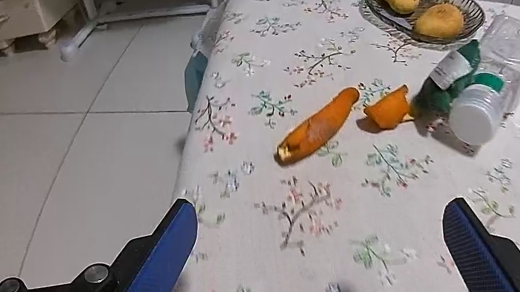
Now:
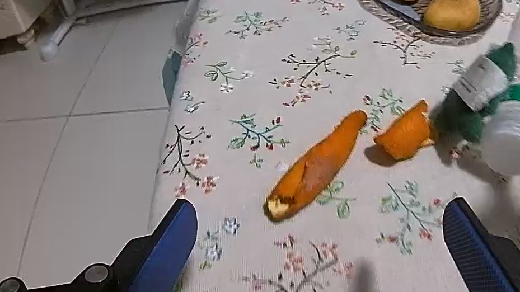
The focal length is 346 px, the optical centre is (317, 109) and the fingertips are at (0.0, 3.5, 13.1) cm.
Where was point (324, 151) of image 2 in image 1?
[323, 115]
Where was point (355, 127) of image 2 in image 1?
[348, 101]
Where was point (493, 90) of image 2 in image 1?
[458, 73]
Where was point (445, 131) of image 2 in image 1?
[423, 110]
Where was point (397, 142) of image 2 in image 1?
[382, 114]
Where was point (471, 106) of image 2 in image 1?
[440, 85]
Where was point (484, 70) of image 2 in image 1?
[452, 60]
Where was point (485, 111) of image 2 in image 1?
[451, 89]
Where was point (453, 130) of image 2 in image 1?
[428, 108]
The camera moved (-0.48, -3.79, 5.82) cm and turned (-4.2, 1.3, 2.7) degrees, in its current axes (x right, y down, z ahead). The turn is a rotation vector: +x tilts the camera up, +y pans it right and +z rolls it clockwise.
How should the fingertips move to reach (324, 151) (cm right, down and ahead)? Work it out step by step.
In image 1: (323, 115)
Lens distortion: small
Corrected for the turn = (323, 115) rotated by (4.2, -1.3, -2.7) degrees = (315, 90)
Shift in y = 90 - 151 = -61 px
Pixels from centre = 90 - 109 = -19 px
Depth = (focal length · move down - pixels from centre · move ahead) / shift = (346 · (-3.79) - (-19) · 5.82) / (-61) = (-1311.34 - (-110.58)) / (-61) = -1200.76 / (-61) = 19.7 cm
Right of the camera = (x - centre x) · depth / focal length = (324 - 317) · 19.7 / 346 = 0.4 cm
Down from the camera = (y - centre y) · depth / focal length = (151 - 109) · 19.7 / 346 = 2.4 cm
Offset = (right, down, depth) - fingertips = (0.4, 2.4, 19.7) - (0.0, 3.5, 13.1) = (0.4, -1.1, 6.6) cm
Would the fingertips close on that exact spot? no
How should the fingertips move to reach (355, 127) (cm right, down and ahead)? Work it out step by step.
In image 1: (348, 101)
Lens distortion: small
Corrected for the turn = (348, 101) rotated by (4.2, -1.3, -2.7) degrees = (339, 74)
Shift in y = 74 - 127 = -53 px
Pixels from centre = 74 - 109 = -35 px
Depth = (focal length · move down - pixels from centre · move ahead) / shift = (346 · (-3.79) - (-35) · 5.82) / (-53) = (-1311.34 - (-203.7)) / (-53) = -1107.64 / (-53) = 20.9 cm
Right of the camera = (x - centre x) · depth / focal length = (355 - 317) · 20.9 / 346 = 2.3 cm
Down from the camera = (y - centre y) · depth / focal length = (127 - 109) · 20.9 / 346 = 1.1 cm
Offset = (right, down, depth) - fingertips = (2.3, 1.1, 20.9) - (0.0, 3.5, 13.1) = (2.3, -2.4, 7.8) cm
Would the fingertips close on that exact spot? no
